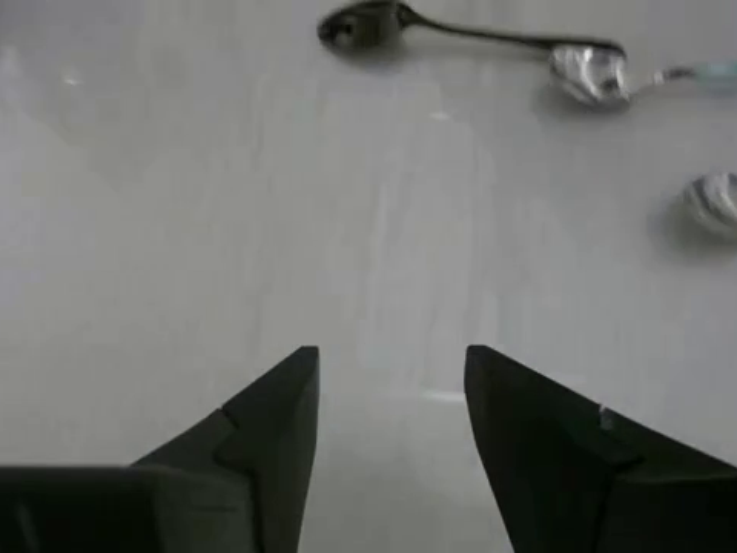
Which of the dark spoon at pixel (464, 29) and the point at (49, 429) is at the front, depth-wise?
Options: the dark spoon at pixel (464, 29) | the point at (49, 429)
the point at (49, 429)
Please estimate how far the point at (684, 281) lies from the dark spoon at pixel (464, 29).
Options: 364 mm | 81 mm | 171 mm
171 mm
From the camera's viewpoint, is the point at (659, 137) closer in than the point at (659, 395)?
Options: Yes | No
No
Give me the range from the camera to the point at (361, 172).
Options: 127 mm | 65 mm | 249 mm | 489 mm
249 mm
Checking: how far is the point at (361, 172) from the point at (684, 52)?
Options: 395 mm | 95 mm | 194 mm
194 mm
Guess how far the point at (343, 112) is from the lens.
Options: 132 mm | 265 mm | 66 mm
265 mm
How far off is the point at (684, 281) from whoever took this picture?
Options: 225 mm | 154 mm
225 mm
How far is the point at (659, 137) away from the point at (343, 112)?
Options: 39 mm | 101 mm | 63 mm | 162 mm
162 mm
